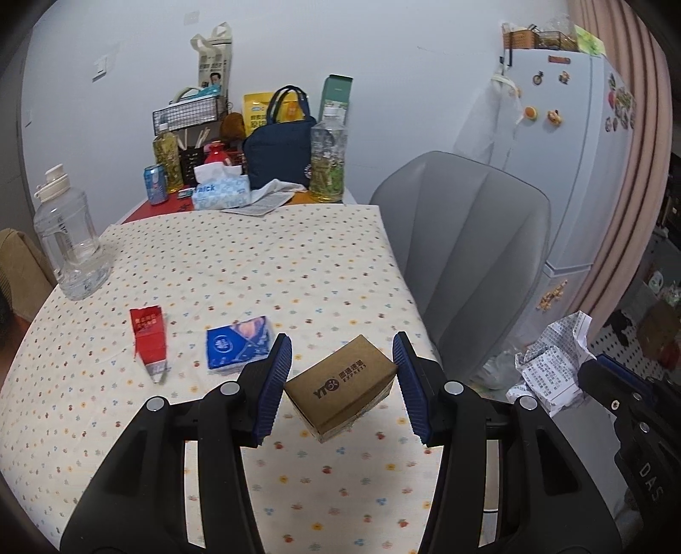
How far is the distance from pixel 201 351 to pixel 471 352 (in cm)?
51.7

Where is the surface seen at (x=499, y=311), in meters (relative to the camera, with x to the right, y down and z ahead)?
(0.316, 0.077, 0.446)

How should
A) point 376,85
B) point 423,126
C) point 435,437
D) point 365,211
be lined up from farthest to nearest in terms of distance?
point 423,126
point 376,85
point 365,211
point 435,437

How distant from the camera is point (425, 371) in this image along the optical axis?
3.50 inches

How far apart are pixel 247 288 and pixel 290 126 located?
46.9 centimetres

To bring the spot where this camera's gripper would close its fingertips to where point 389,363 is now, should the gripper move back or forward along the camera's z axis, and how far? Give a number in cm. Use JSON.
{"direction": "back", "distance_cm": 2.1}

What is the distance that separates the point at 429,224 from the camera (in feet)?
2.079

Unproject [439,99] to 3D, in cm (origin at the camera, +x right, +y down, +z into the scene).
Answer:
(41.1, -71.6, 85.4)

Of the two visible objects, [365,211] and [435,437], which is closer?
[435,437]

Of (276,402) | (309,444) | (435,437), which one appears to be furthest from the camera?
(309,444)

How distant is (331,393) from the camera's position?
0.328 ft

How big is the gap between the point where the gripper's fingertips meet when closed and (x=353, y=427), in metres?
0.128

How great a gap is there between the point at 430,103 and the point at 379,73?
0.806 ft

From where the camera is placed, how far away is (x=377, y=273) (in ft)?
1.310

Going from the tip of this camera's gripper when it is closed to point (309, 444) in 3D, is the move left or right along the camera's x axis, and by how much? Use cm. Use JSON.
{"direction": "left", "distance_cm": 2.6}

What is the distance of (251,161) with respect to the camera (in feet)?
2.042

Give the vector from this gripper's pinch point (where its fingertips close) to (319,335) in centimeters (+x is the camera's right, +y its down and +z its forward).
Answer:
(-2.4, 3.6, 16.4)

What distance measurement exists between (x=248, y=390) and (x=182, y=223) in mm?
549

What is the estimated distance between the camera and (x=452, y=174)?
0.589 metres

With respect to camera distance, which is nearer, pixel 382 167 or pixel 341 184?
pixel 341 184

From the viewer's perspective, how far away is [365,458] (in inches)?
7.13

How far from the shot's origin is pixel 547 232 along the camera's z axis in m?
0.393

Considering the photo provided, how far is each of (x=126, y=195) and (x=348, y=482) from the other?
1.305 metres

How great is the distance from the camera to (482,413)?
6.2 centimetres

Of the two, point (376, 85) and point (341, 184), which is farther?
point (376, 85)

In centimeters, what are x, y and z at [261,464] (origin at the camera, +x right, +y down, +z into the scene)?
(-6.6, 16.0, 16.9)

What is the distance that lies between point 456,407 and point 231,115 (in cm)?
102.3
